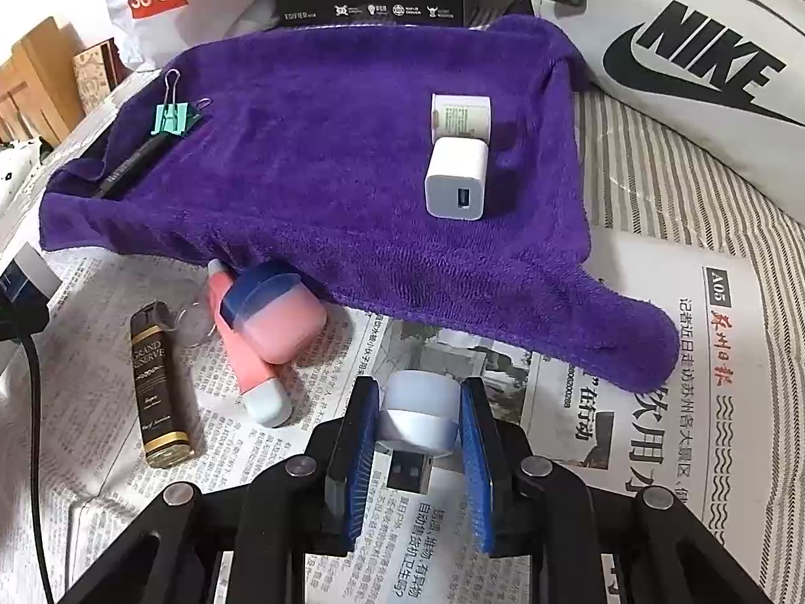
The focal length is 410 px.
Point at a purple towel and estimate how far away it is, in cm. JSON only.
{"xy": [332, 169], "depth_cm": 21.4}
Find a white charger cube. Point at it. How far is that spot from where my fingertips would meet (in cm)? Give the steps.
Where the fingertips would meet: pixel (422, 398), depth ≈ 12.9 cm
White charger cube: pixel (455, 178), depth ≈ 16.9 cm
Forward = object depth - fingertip depth = 16.9 - 12.9 = 4.0 cm
Right of the fingertips ≈ 1.5 cm
Down from the fingertips ≈ -8.3 cm
Distance = √(forward² + right² + down²) = √(4.0² + 1.5² + (-8.3)²) = 9.3 cm
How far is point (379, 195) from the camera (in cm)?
20.0
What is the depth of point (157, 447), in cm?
12.8
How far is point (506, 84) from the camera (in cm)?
24.4
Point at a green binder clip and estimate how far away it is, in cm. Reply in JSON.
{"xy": [175, 119], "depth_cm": 25.1}
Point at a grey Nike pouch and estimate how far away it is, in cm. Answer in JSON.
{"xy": [726, 57], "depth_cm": 15.9}
